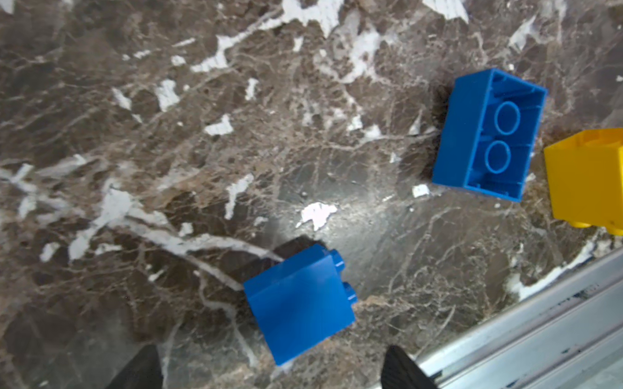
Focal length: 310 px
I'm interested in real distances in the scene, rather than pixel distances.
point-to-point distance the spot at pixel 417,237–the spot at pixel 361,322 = 4.8 cm
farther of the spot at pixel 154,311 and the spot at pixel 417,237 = the spot at pixel 417,237
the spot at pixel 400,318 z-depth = 16.7 cm
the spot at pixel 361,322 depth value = 15.9 cm
